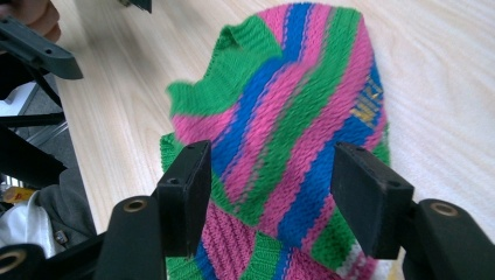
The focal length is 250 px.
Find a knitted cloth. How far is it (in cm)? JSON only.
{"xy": [286, 96], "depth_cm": 14.2}
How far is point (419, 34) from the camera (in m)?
0.17
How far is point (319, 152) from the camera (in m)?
0.13
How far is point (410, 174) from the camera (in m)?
0.14
